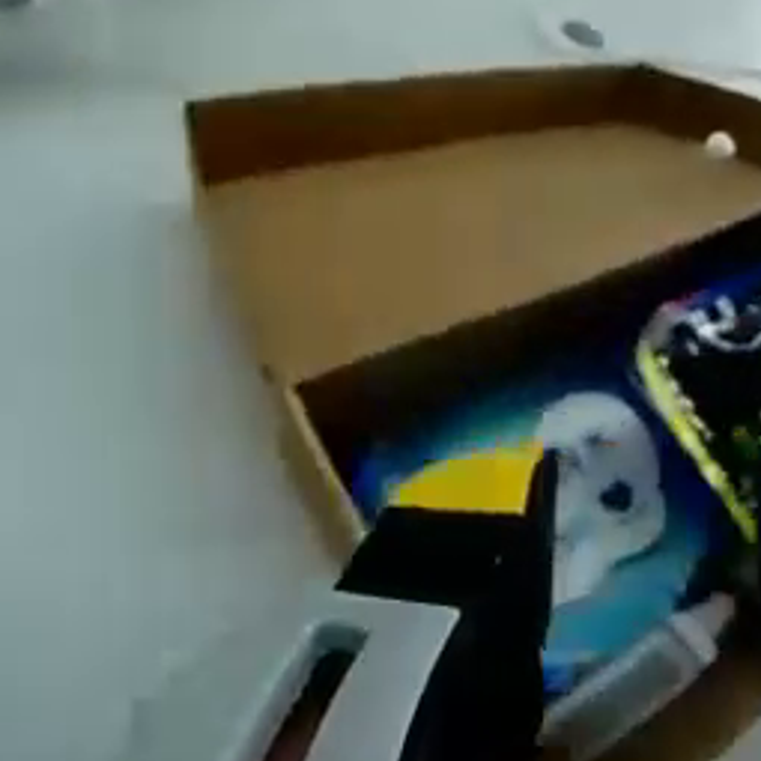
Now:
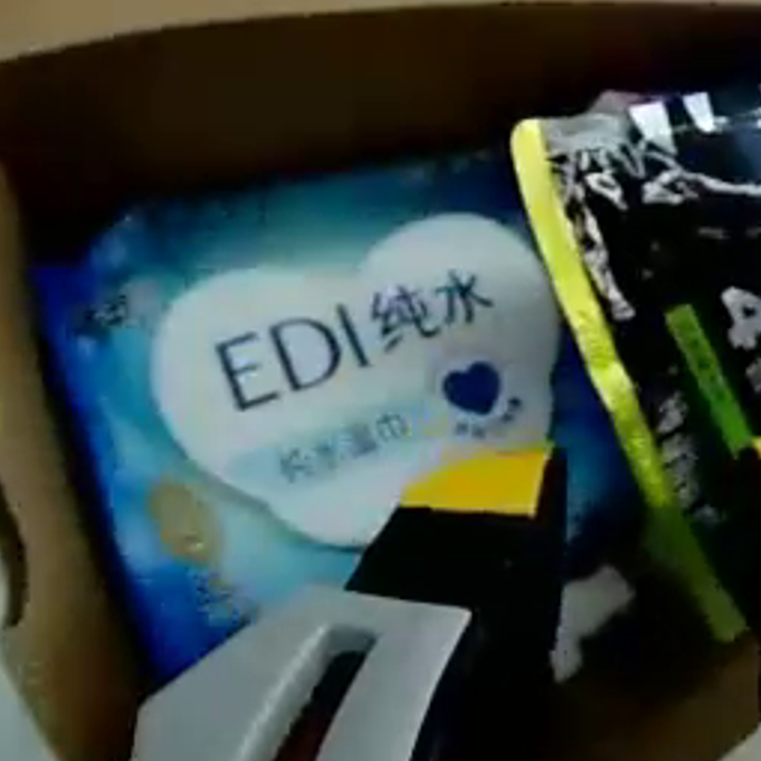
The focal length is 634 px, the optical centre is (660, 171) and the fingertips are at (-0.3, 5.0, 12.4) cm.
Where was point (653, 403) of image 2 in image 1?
[737, 483]
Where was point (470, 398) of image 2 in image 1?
[616, 504]
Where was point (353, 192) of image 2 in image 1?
[506, 393]
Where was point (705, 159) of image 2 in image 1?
[735, 336]
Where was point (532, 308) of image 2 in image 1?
[639, 442]
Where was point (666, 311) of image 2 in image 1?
[731, 431]
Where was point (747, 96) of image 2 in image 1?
[749, 287]
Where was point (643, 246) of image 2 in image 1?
[715, 397]
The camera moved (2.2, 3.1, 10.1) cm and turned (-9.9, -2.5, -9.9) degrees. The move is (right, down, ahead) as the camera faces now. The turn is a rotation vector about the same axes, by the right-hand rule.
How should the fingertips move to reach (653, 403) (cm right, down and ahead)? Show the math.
Same point in image 1: (737, 483)
Lens distortion: significant, but it mostly cancels in the depth
With the camera's turn undone = (737, 483) rotated by (9.9, 2.5, 9.9) degrees = (717, 368)
Disparity in x = 717 - 653 = 64 px
Pixels from centre = 717 - 660 = 57 px
Depth = (focal length · move right - pixels from centre · move ahead) / disparity = (634 · 2.2 - 57 · 10.1) / 64 = (1394.8 - 575.7) / 64 = 819.1 / 64 = 12.8 cm
Right of the camera ≈ -0.1 cm
Down from the camera ≈ 4.9 cm
Offset = (right, down, depth) - fingertips = (-0.1, 4.9, 12.8) - (-0.3, 5.0, 12.4) = (0.2, -0.1, 0.4) cm
Would closing now pinch that exact spot? yes
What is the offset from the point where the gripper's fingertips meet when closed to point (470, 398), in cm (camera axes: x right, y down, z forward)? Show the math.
Same point in image 1: (616, 504)
Lens distortion: significant, but it mostly cancels in the depth
With the camera's turn undone = (616, 504) rotated by (9.9, 2.5, 9.9) degrees = (602, 365)
Disparity in x = 602 - 470 = 132 px
Pixels from centre = 602 - 660 = -58 px
Depth = (focal length · move right - pixels from centre · move ahead) / disparity = (634 · 2.2 - (-58) · 10.1) / 132 = (1394.8 - (-585.8)) / 132 = 1980.6 / 132 = 15.0 cm
Right of the camera ≈ -4.9 cm
Down from the camera ≈ 5.8 cm
Offset = (right, down, depth) - fingertips = (-4.9, 5.8, 15.0) - (-0.3, 5.0, 12.4) = (-4.6, 0.8, 2.6) cm
Would closing now pinch that exact spot? no
